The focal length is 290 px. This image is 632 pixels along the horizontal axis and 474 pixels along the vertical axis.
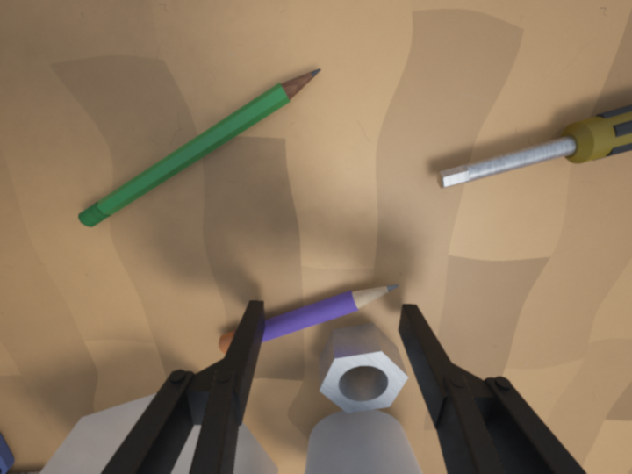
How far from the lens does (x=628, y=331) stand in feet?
0.52

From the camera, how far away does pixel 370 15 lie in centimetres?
10.1

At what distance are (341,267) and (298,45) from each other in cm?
9.3

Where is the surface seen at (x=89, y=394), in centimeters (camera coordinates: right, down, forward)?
(-13.5, 9.4, 17.3)

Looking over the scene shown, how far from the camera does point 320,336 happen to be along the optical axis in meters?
0.16

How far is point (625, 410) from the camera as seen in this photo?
184mm

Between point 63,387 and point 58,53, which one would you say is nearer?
point 58,53

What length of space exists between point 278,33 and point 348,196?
0.07 metres

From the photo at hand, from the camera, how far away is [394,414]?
18.3cm

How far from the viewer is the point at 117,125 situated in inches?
4.50

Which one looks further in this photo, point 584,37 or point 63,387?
point 63,387

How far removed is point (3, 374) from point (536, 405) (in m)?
0.32

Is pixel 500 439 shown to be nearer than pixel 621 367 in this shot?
Yes

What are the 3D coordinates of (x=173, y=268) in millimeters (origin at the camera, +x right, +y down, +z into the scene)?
(-69, 15, 140)

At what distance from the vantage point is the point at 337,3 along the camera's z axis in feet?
0.33

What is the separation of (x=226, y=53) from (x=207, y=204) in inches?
2.30

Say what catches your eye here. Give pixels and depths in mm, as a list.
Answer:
- pencil [196,149]: 111 mm
- screwdriver [570,146]: 108 mm
- nut [363,380]: 160 mm
- pen [313,313]: 140 mm

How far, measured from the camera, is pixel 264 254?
13.7 cm
